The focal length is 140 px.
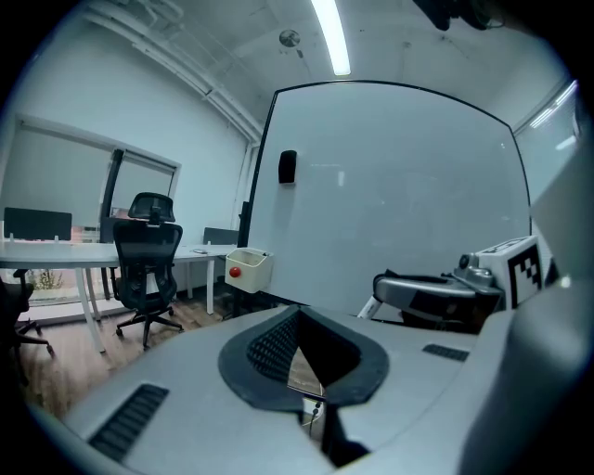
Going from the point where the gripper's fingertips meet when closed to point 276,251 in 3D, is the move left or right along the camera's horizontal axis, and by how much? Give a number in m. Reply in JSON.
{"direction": "left", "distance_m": 0.072}

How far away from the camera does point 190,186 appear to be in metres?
1.611

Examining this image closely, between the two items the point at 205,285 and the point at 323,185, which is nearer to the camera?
the point at 323,185

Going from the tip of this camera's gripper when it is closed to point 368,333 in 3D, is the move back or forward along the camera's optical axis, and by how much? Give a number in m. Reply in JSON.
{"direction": "back", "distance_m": 0.054}

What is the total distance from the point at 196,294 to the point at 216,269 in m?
0.503

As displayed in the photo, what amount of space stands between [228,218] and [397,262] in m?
2.517

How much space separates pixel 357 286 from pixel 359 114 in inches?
21.99

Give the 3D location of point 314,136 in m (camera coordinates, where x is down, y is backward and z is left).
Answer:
(-0.344, -0.415, -0.062)

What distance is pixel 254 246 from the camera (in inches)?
18.91

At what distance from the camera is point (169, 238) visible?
0.856 metres

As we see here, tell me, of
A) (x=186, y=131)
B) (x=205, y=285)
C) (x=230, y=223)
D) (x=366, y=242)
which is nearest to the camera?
(x=366, y=242)

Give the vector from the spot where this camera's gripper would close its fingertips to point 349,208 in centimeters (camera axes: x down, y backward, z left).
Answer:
(-13.6, -26.6, -14.3)

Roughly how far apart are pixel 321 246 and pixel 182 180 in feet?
6.795

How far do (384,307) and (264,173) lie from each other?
58.0 centimetres

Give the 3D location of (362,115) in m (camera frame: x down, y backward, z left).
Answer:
(-0.414, -0.358, -0.225)

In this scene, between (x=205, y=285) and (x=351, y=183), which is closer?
(x=351, y=183)

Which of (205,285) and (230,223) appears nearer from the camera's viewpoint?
(205,285)

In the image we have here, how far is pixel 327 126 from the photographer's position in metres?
0.400

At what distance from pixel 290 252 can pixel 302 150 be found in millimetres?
344

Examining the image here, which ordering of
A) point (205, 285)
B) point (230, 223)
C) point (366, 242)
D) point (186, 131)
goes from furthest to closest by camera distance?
point (230, 223) → point (205, 285) → point (186, 131) → point (366, 242)

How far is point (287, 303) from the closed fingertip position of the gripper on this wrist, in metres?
0.365

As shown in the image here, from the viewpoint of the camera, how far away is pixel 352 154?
373mm

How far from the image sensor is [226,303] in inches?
65.46

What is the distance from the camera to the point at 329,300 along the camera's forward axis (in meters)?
0.388

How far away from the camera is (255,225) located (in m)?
0.481

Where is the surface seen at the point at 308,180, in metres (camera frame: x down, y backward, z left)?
(-0.179, -0.419, -0.040)

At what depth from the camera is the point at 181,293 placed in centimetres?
153.6
